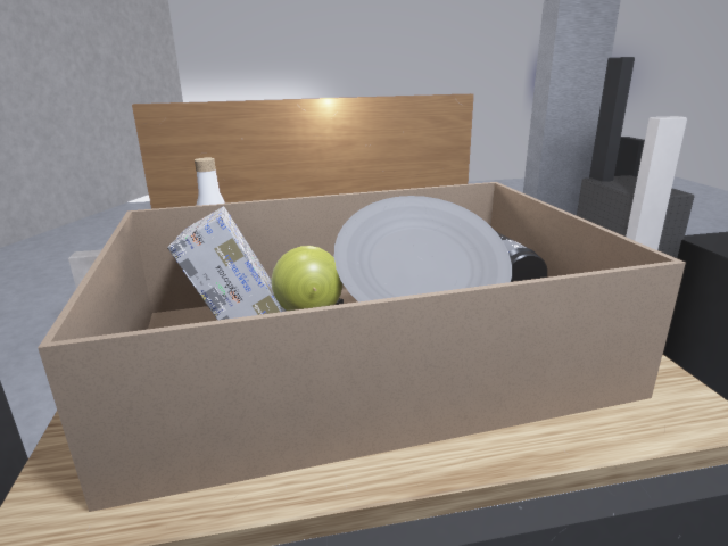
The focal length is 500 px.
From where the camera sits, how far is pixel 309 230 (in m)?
0.813

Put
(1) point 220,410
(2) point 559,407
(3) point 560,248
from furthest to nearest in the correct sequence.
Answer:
(3) point 560,248 > (2) point 559,407 > (1) point 220,410

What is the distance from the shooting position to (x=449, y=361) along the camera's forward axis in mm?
486

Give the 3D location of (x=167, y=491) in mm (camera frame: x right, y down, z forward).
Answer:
(-181, 201, 460)

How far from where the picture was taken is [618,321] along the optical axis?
52.3cm

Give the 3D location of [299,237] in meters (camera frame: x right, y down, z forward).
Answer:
(-0.105, -0.058, 0.813)

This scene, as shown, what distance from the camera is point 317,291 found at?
55.7 cm

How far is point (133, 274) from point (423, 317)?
447 millimetres

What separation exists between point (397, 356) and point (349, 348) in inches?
1.90

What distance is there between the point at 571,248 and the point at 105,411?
58.5 cm

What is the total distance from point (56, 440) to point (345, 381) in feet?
1.077

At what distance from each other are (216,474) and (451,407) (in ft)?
0.773

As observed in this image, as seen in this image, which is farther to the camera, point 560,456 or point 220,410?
point 560,456

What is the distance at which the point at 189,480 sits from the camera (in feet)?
1.513

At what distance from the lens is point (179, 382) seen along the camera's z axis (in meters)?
0.421

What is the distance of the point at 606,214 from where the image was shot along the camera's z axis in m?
2.006

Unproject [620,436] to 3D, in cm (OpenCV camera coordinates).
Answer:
(27.0, 17.2, 52.5)

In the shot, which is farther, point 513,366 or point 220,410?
point 513,366

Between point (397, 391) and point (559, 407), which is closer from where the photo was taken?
point (397, 391)

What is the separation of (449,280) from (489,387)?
13.8cm

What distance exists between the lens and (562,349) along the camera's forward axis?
518mm

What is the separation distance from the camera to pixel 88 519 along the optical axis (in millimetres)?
440

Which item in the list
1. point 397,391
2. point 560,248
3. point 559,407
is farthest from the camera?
point 560,248
